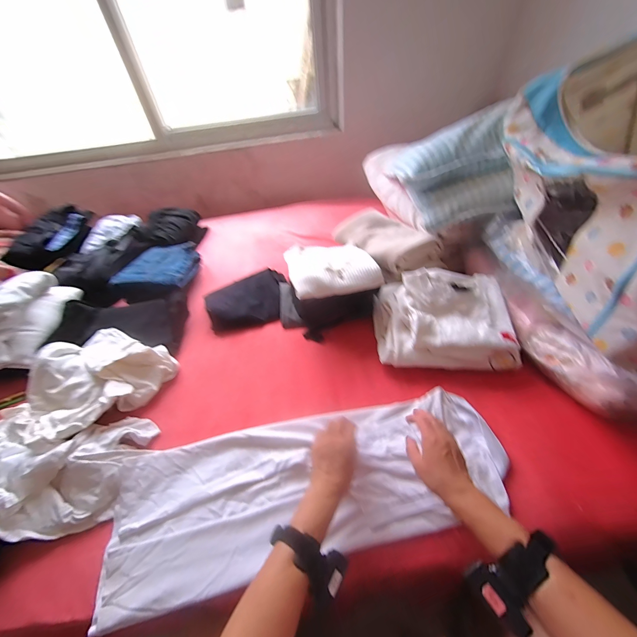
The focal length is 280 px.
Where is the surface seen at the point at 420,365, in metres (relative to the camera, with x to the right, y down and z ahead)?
(0.242, 0.113, 0.670)

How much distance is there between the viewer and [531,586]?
0.32 m

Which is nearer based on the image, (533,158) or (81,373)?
(533,158)

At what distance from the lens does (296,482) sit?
0.53 meters

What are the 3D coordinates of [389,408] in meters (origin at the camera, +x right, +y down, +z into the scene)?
(0.157, 0.199, 0.619)

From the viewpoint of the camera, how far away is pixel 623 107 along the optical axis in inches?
22.75

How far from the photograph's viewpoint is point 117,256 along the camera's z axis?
101.2cm

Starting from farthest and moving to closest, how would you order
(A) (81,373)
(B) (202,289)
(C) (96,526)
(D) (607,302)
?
(B) (202,289), (A) (81,373), (C) (96,526), (D) (607,302)

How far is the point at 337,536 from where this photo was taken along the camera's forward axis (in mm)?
466

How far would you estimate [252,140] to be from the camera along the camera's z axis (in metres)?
1.37

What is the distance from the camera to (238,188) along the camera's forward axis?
141.9 centimetres

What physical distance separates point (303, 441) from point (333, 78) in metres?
1.42

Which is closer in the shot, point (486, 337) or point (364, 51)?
point (486, 337)

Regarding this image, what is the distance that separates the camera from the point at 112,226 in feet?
3.60

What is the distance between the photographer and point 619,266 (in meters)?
0.43

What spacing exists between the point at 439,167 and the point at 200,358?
0.84 meters

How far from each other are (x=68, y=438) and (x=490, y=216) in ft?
3.67

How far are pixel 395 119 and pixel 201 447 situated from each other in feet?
4.90

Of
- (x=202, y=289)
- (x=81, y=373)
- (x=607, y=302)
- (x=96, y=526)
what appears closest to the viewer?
(x=607, y=302)

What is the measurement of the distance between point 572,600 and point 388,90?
1583 millimetres

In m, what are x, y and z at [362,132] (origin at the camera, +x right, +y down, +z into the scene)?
(0.210, -0.881, 1.331)

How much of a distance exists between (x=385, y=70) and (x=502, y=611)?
1.61 meters

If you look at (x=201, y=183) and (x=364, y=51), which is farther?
(x=201, y=183)
